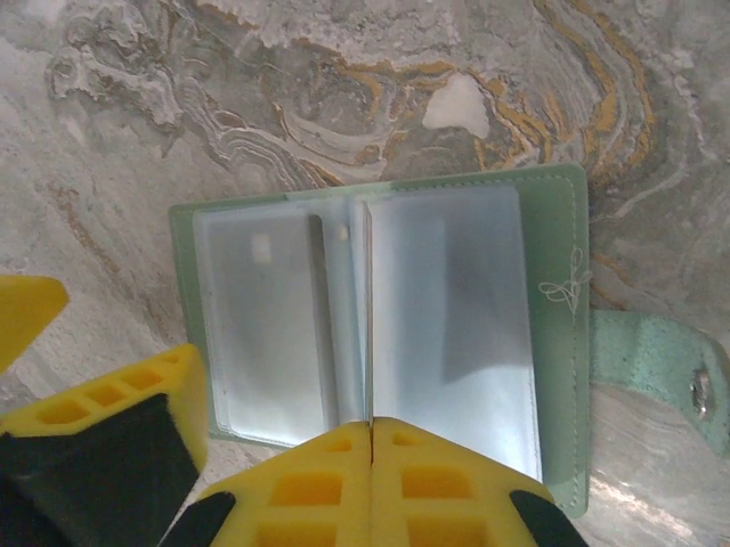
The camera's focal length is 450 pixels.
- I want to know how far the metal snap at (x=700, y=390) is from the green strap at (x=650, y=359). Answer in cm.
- Roughly 1.4 cm in a straight line.
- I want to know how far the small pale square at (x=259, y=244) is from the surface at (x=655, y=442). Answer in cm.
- Roughly 14.6 cm in a straight line.
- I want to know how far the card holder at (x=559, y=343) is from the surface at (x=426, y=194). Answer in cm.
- Roughly 6.1 cm in a straight line.
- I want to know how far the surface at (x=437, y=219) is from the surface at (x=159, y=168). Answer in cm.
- Roughly 13.6 cm in a straight line.
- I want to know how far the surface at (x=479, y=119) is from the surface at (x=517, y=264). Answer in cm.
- Roughly 4.6 cm in a straight line.
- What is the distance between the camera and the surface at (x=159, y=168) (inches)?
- 8.0 in from the camera.
